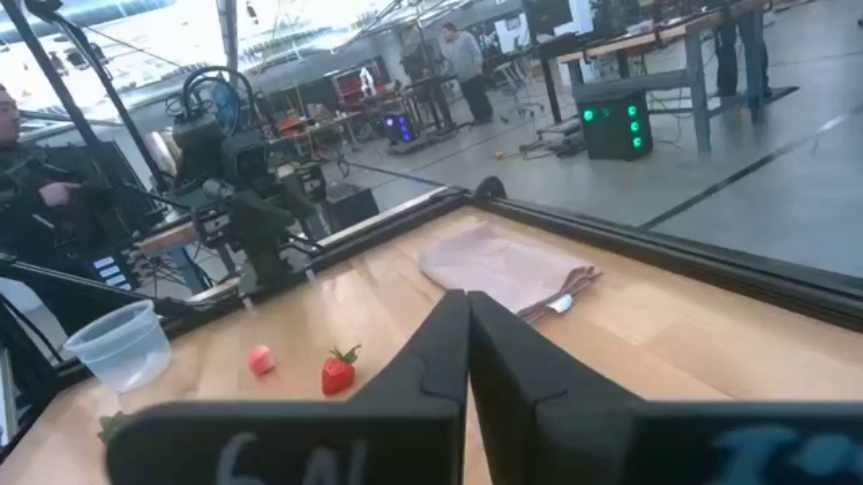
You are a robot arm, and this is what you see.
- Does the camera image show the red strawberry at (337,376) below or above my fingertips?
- below
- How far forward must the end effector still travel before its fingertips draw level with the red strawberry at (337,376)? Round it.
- 25 cm
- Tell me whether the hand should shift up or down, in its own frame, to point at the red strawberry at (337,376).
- down
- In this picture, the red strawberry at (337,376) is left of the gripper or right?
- left
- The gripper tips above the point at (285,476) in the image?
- yes
